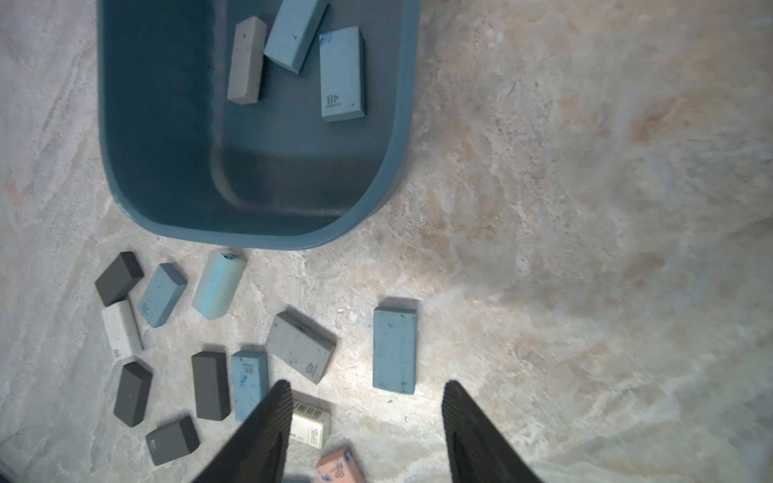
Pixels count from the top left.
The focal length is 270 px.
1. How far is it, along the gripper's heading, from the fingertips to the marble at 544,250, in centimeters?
6.4 cm
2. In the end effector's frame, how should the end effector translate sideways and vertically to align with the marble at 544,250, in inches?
3.6 in right, 0.8 in up
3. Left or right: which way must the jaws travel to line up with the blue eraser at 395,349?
right
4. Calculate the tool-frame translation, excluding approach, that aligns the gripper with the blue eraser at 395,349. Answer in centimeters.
1.5 cm right, 3.6 cm down
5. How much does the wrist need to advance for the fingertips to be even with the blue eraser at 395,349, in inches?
2.1 in
